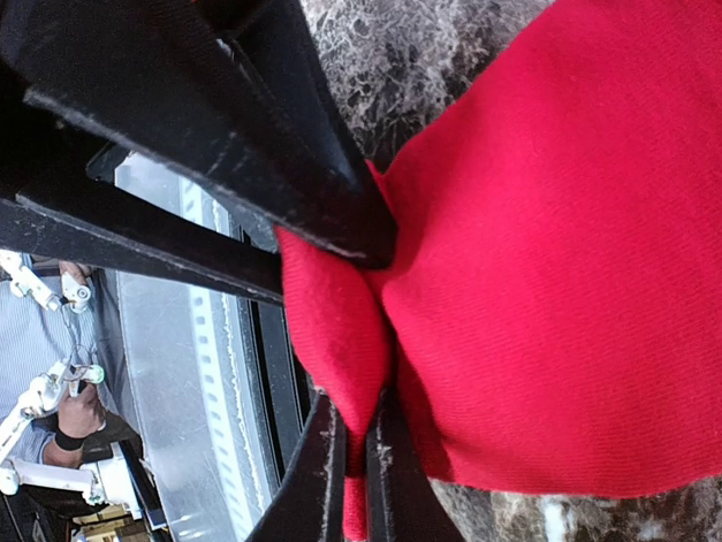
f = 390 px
How far is the spot at pixel (412, 130) from me, looking through this camera in centimetres? Its depth is about 9.1 cm.
What's the distance to the spot at pixel (196, 361) from the camera position in centimetres? The spot at pixel (196, 361) sits about 21.8 cm away.
Along the viewing direction, how far away is the spot at pixel (265, 9) in centimetres? Estimated at 6.6 cm.
Less than 4 cm between the lens and the spot at pixel (318, 356)? no
What's the range from the camera to the spot at pixel (449, 330) in centimetres? The camera is 7.2 cm from the spot at pixel (449, 330).
Estimate how far from the lens the spot at pixel (177, 418) is. Measure in centimetres. 28.1 cm from the camera.
Under 11 cm from the camera, the spot at pixel (191, 351)? no
From the spot at pixel (191, 351), how far is the spot at pixel (196, 361) in centimetres? Straight line: 0.9 cm.
